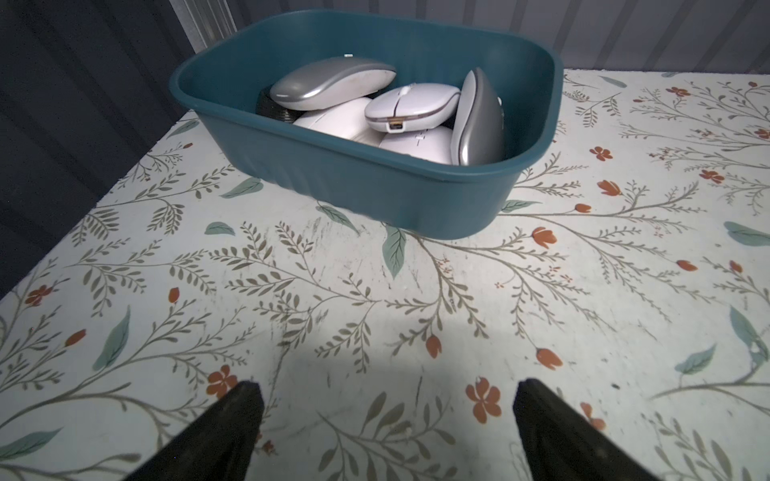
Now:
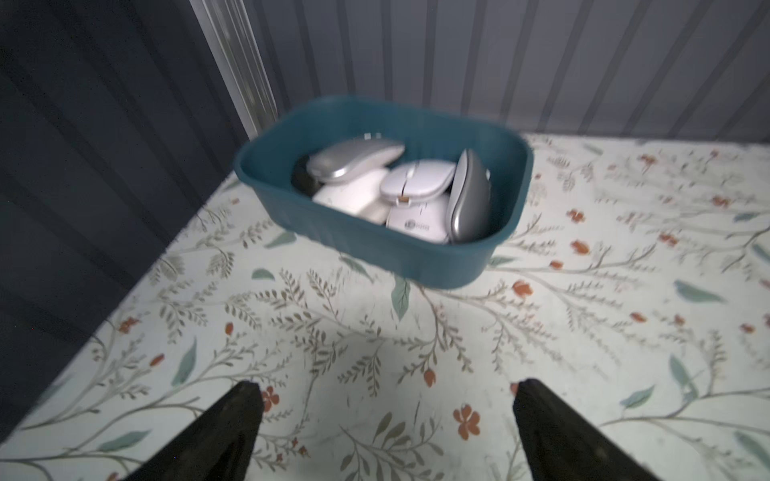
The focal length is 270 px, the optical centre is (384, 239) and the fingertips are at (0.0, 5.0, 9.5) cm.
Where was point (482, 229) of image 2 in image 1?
[496, 157]
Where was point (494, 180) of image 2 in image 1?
[506, 108]
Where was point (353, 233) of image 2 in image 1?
[335, 168]
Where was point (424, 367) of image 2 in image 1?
[426, 334]
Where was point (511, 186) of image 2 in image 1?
[531, 111]
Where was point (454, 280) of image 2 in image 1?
[461, 225]
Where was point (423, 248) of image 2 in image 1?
[427, 174]
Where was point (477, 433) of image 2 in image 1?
[497, 414]
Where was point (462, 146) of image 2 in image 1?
[466, 67]
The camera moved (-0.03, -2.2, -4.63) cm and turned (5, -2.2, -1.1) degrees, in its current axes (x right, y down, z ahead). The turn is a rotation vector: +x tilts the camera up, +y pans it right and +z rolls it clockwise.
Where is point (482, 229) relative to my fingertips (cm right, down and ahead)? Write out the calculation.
Match in image 1: (496, 157)
Lens distortion: small, but non-square pixels can throw off triangulation
Depth by eye: about 22.0 cm
Right of the camera = (x - centre x) * depth / focal length = (482 - 384) * 22.0 / 270 = 8.0 cm
Down from the camera = (y - centre y) * depth / focal length = (229 - 239) * 22.0 / 270 = -0.8 cm
From the fingertips = (right, down, depth) - fingertips = (8.0, -0.8, 22.0) - (0.0, 5.0, 9.5) = (8.0, -5.8, 12.5) cm
Would the fingertips close on that exact spot? no
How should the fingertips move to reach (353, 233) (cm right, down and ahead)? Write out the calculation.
Match in image 1: (335, 168)
Lens distortion: small
Without the rotation = (335, 168) rotated by (-5, 2.2, 1.1) degrees = (348, 192)
Parallax in y = 192 - 233 = -41 px
Pixels from centre = 192 - 239 = -47 px
Depth = (focal length * move down - pixels from centre * move ahead) / parallax = (270 * (-2.2) - (-47) * (-4.63)) / (-41) = (-594 - 217.61) / (-41) = -811.61 / (-41) = 19.8 cm
Right of the camera = (x - centre x) * depth / focal length = (353 - 384) * 19.8 / 270 = -2.3 cm
Down from the camera = (y - centre y) * depth / focal length = (233 - 239) * 19.8 / 270 = -0.4 cm
From the fingertips = (right, down, depth) - fingertips = (-2.3, -0.4, 19.8) - (0.0, 5.0, 9.5) = (-2.3, -5.4, 10.3) cm
Would the fingertips close on that exact spot? no
